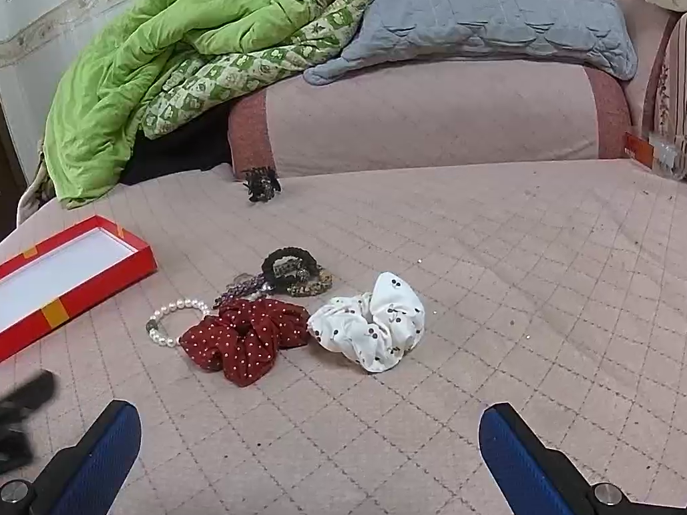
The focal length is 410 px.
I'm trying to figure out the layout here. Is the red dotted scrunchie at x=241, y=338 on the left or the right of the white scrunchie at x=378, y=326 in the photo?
left
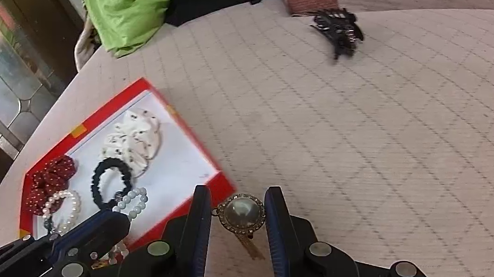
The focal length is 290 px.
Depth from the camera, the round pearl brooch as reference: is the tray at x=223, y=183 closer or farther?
farther
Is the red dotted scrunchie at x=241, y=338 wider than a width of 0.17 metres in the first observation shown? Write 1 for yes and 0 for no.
0
